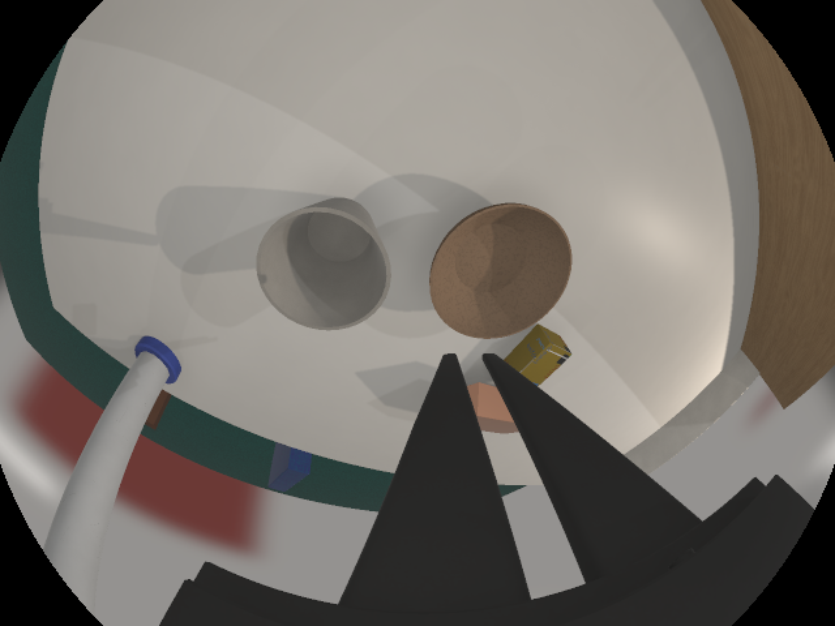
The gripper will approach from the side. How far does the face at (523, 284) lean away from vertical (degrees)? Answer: 49
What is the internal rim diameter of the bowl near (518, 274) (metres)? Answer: 0.133
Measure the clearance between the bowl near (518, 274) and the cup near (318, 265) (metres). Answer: 0.040
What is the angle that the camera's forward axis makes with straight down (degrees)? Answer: 37
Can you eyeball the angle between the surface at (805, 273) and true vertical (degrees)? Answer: 0
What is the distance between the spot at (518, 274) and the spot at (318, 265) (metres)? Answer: 0.200
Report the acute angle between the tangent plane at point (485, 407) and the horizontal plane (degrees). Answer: 65
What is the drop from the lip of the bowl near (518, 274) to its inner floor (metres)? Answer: 0.040
